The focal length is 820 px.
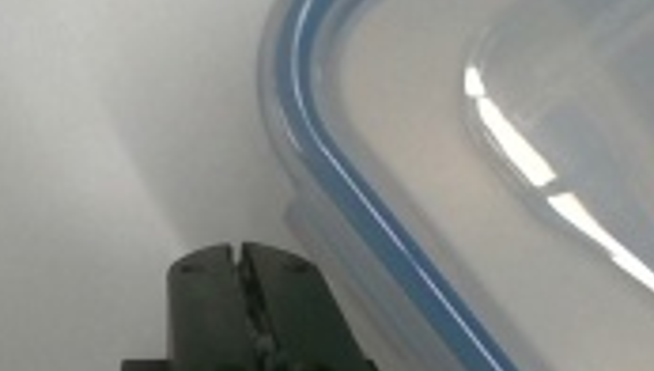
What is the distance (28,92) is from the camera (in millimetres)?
187

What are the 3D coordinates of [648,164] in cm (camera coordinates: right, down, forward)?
(5.6, -0.3, 16.3)

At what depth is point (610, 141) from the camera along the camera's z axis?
163mm

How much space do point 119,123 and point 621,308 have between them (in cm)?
11.1

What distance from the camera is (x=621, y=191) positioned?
0.530ft

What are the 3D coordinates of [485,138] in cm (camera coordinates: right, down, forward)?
(2.8, -0.8, 16.3)

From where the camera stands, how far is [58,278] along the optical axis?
0.181 meters

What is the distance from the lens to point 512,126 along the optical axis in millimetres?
163

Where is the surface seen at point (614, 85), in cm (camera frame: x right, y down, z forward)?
(5.1, -1.8, 16.5)

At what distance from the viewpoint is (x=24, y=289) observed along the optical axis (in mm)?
179

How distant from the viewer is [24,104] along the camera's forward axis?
186 mm

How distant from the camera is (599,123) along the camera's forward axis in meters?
0.163

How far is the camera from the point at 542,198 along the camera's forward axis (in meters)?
0.161
